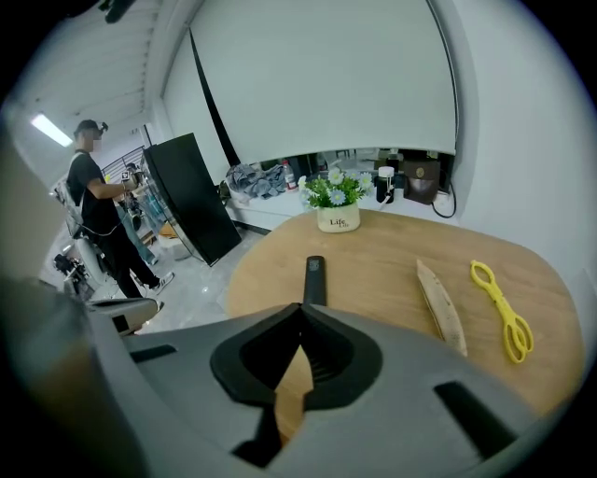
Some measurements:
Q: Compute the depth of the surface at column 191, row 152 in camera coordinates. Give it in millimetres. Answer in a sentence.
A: From the viewpoint of this photo, the surface at column 191, row 152 is 815 millimeters away.
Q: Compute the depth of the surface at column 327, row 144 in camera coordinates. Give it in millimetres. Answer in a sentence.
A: From the viewpoint of this photo, the surface at column 327, row 144 is 670 millimeters away.
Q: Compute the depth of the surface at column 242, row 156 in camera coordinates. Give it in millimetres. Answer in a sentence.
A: From the viewpoint of this photo, the surface at column 242, row 156 is 1278 millimeters away.
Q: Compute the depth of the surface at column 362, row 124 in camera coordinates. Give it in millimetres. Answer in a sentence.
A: From the viewpoint of this photo, the surface at column 362, row 124 is 499 millimeters away.
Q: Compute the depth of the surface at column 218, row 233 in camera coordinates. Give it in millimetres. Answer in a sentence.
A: From the viewpoint of this photo, the surface at column 218, row 233 is 1148 millimeters away.
